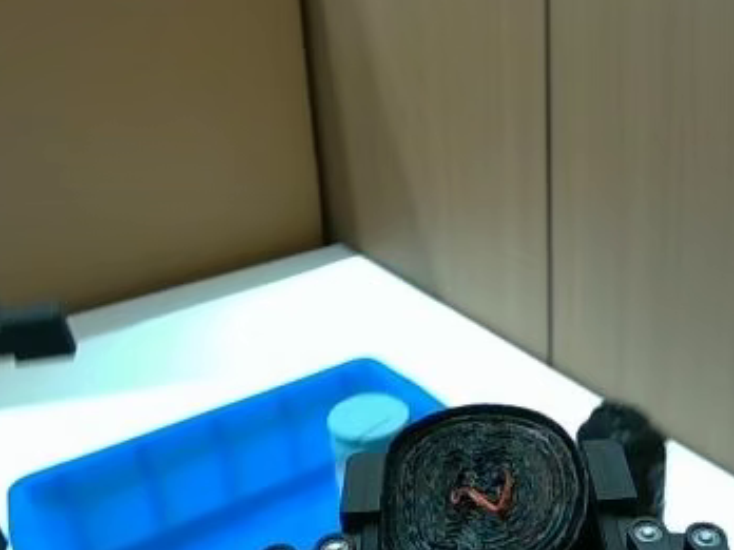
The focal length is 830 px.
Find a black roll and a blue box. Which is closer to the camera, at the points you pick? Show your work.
Black roll: at (486, 481), depth ~ 14.4 cm
Blue box: at (140, 534), depth ~ 51.2 cm
Depths: 14.4 < 51.2
Closer to the camera: black roll
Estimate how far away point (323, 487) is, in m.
0.564
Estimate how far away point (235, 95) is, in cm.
90.9
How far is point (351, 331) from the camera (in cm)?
78.9
